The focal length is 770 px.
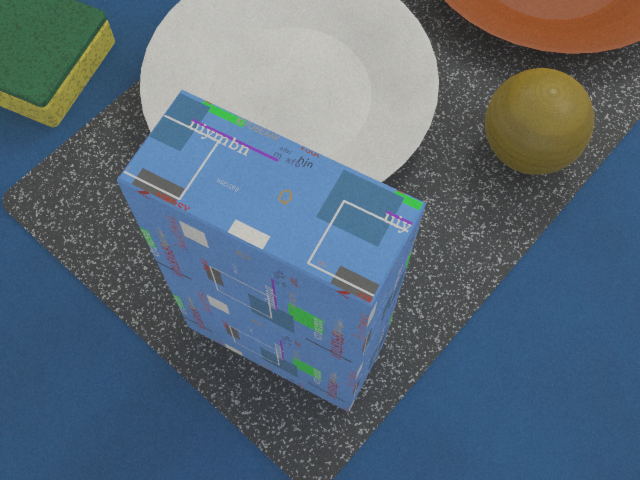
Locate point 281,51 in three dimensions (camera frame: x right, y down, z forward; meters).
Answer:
(-0.023, -0.113, 0.465)

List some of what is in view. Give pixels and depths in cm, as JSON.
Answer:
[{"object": "ball", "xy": [539, 121], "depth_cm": 39.1}, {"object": "box", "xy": [272, 244], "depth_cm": 24.2}]

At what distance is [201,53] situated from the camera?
0.458m

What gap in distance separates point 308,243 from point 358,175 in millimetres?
29

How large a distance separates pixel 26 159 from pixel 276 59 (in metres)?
0.156

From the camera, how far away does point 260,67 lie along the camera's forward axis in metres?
0.460

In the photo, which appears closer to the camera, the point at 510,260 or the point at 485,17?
the point at 510,260

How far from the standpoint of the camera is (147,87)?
434mm

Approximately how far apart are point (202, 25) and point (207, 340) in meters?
0.190

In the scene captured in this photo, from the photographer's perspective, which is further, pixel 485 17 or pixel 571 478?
pixel 485 17

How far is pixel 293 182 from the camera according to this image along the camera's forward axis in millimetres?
251

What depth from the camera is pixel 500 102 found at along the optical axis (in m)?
0.405

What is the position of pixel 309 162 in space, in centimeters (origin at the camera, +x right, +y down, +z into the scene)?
(-0.3, -2.5, 25.4)

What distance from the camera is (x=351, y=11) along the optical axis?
0.467 metres

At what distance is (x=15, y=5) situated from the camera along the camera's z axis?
45.0cm

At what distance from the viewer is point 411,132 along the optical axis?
16.77 inches

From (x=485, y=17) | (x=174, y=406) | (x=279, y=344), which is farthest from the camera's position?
(x=485, y=17)

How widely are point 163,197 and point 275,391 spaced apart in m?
0.167
